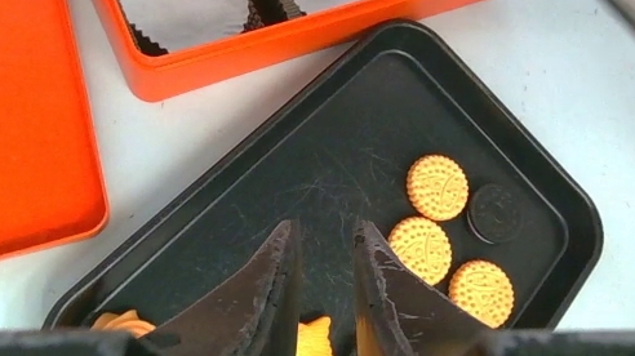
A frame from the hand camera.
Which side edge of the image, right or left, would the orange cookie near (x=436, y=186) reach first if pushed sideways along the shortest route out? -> Right.
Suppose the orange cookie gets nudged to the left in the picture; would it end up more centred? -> Yes.
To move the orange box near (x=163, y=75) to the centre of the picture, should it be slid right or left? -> Right.
